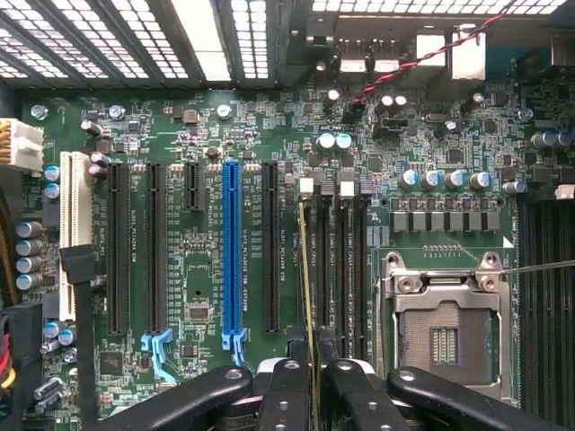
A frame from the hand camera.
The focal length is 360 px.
How far is it from the point at [237, 259] over to the point at [22, 386], in millimetres? Roughly is fine. Format: JSON
Answer: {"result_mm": 123}
what is distance of the point at [185, 29] to the camera
(in millimetres) Roughly is fine. Format: JSON
Answer: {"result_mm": 139}
I need to know: is the point at [428, 180] over 300 mm from the camera? Format: JSON
Answer: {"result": false}
Work out how far the point at [515, 256] is from the point at [185, 29]. (in millimetres) Roughly is fine. Format: JSON
Answer: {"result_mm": 204}
How far away does the point at [22, 386] sit from the point where this was shot, in millimetres? Roughly is fine. Format: JSON
Answer: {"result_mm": 173}
What's the range from the camera to the point at [515, 256], in millimetres? Roughly is fine. Format: JSON
Answer: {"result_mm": 198}
What's the range from the camera to the point at [237, 259], in millimetres? Roughly is fine. Format: JSON
Answer: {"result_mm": 184}
